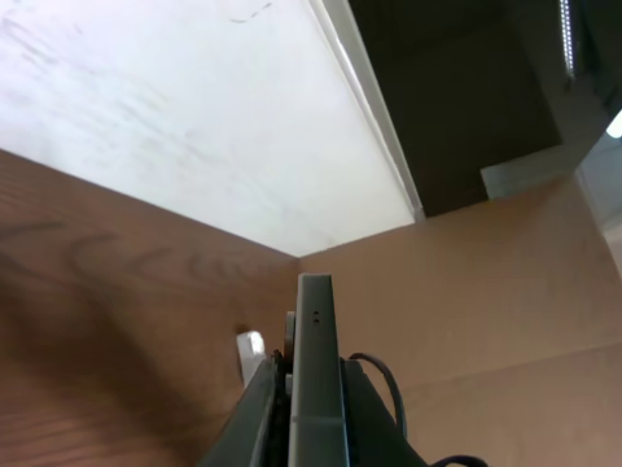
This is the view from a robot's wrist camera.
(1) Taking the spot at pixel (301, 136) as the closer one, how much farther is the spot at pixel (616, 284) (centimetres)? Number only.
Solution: 37.7
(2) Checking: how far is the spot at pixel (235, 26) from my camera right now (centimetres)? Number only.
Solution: 36.1
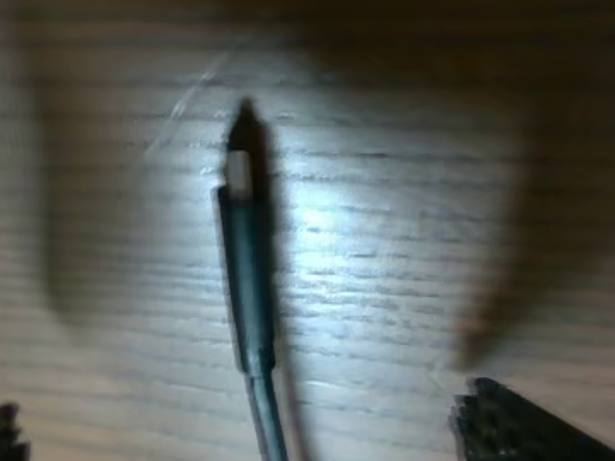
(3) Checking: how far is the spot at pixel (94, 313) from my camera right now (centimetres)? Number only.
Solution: 10.1
